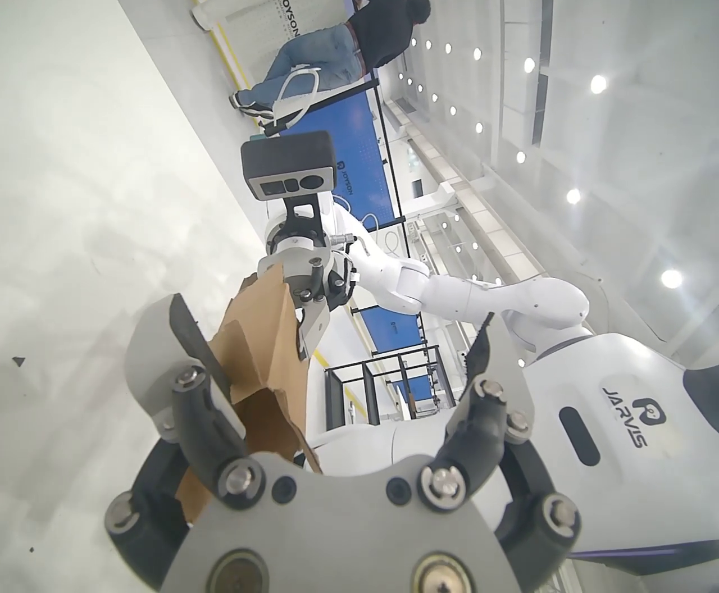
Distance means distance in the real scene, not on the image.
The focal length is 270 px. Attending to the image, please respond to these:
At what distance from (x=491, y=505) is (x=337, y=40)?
260.3cm

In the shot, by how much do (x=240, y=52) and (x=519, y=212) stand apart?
4.39 meters

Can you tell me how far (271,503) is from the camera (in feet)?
0.19

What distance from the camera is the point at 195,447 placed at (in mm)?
65

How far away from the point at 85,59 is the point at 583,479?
0.74 m

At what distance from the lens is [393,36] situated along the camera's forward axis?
6.051 ft

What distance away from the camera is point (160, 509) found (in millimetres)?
63

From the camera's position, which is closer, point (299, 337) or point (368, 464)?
point (299, 337)

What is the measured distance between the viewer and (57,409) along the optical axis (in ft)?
0.61

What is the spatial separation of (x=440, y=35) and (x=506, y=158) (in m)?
2.51

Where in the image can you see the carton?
(263,348)

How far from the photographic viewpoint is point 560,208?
3594mm

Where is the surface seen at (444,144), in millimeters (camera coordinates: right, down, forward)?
(2112, -3300, 5532)

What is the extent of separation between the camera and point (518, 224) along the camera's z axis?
438.7 cm

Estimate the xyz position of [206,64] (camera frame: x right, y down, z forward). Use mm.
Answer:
(-1030, -1782, 1896)

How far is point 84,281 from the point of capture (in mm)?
233

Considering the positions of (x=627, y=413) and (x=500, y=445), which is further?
(x=627, y=413)

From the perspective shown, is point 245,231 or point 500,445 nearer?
point 500,445
